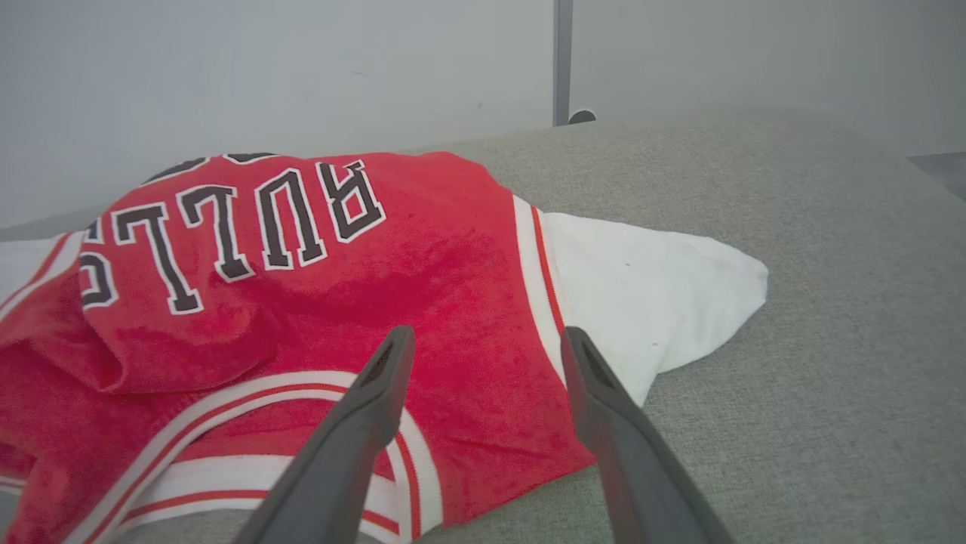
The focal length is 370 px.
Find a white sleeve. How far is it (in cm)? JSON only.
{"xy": [662, 289], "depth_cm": 18.1}
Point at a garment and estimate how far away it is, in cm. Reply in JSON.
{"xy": [199, 316], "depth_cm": 16.4}
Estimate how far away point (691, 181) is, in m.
0.259
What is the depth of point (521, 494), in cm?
14.2
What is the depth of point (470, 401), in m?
0.161
